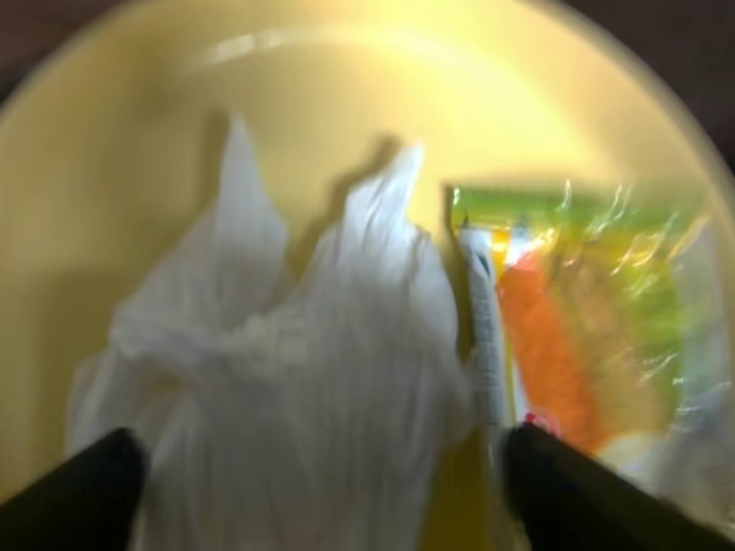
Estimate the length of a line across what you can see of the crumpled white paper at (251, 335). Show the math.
Real span ~ 7.6 cm
Endpoints: (111, 335), (457, 335)
Apparent span = 457 - 111 = 346 px
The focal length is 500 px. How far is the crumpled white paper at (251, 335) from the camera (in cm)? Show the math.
Distance = focal length * real span / apparent span = 500 * 7.6 / 346 = 11.0 cm
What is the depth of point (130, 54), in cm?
12.3
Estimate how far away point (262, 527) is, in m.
0.095
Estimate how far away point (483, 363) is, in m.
0.111
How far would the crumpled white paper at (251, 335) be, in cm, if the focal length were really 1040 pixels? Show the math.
Distance = focal length * real span / apparent span = 1040 * 7.6 / 346 = 22.8 cm
